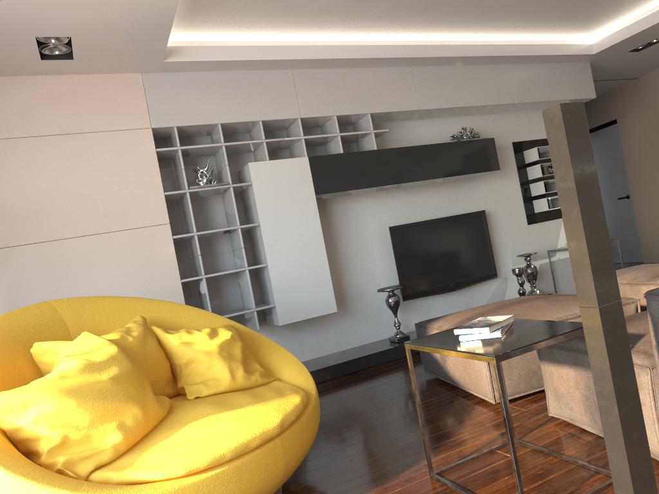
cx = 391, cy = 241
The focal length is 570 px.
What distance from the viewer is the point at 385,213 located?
5302mm

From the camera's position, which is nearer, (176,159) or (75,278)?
(75,278)

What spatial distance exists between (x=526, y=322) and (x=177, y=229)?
3.13 metres

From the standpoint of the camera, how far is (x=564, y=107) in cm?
159

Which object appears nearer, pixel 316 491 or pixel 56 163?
pixel 316 491

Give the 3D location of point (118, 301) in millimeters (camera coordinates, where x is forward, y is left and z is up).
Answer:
(2847, 1374, -305)

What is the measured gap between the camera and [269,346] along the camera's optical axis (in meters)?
3.01

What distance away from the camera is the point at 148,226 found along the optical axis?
13.1 feet

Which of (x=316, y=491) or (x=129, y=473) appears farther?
(x=316, y=491)

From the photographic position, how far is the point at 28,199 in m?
3.69

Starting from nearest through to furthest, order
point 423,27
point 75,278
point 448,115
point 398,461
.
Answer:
1. point 398,461
2. point 75,278
3. point 423,27
4. point 448,115

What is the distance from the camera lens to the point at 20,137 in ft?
12.1

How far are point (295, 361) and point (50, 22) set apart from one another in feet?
7.49

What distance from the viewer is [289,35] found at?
4.39 m

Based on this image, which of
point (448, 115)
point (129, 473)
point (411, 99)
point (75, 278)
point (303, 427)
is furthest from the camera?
point (448, 115)

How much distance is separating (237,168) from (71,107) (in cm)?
127

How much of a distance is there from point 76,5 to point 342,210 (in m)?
2.64

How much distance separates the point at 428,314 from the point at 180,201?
2.46 meters

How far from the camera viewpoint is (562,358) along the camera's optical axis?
2.49 metres

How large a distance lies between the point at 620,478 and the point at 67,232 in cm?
361

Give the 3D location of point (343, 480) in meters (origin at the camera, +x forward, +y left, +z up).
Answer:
(2.45, 0.21, -1.03)

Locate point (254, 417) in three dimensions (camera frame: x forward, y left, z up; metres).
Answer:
(2.22, 0.54, -0.69)

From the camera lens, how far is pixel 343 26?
4.41 m
